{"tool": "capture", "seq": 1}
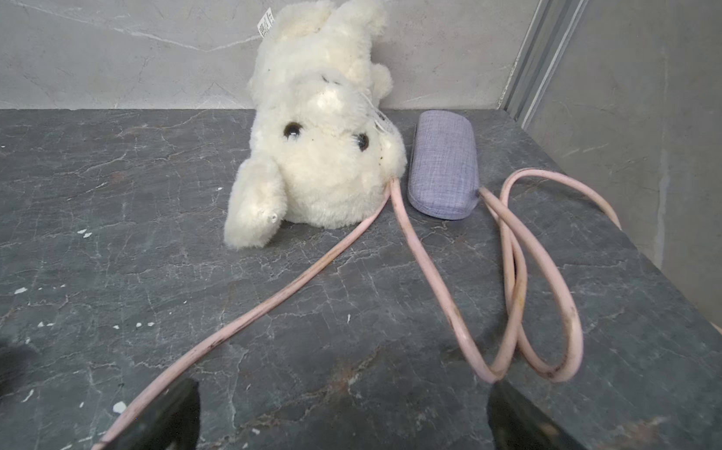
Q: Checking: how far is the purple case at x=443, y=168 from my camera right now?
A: 10.6 in
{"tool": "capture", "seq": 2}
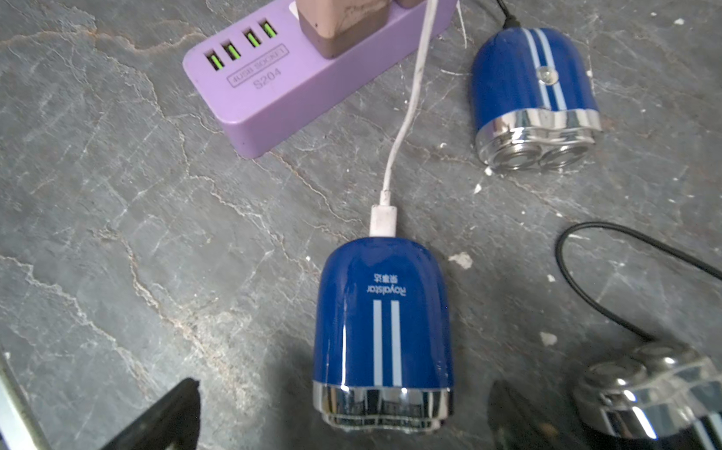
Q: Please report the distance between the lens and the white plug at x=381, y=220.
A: 5.4 in
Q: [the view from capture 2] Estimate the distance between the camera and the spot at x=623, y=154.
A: 6.8 in
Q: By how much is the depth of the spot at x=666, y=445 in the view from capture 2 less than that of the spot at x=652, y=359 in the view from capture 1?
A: 3.6 in
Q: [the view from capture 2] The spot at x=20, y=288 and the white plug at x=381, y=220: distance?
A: 7.0 in
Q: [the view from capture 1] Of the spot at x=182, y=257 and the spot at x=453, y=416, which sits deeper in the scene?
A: the spot at x=182, y=257
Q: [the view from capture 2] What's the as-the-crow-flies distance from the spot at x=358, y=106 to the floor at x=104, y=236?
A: 5.9 in
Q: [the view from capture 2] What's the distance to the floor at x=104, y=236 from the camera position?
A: 5.7 in
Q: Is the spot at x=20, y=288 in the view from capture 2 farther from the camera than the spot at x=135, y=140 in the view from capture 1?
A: no
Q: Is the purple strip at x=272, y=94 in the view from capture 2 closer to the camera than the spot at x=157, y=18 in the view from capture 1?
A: yes
